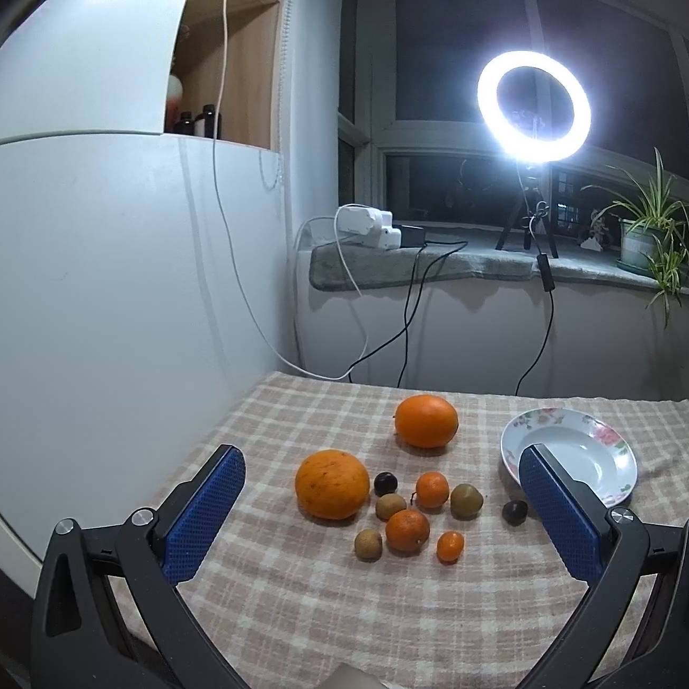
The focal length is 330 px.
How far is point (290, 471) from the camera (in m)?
0.344
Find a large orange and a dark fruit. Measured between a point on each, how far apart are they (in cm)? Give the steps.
Large orange: pixel (425, 420), depth ≈ 36.1 cm
Dark fruit: pixel (384, 482), depth ≈ 31.7 cm
Difference in the image plane ≈ 7.4 cm
Depth difference = 36.1 - 31.7 = 4.4 cm
Straight-line distance = √(difference in the image plane² + depth difference²) = √(7.4² + 4.4²) = 8.6 cm
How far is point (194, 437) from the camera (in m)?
0.366
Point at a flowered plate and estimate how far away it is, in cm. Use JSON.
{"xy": [590, 450], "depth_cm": 34.1}
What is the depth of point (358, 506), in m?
0.280
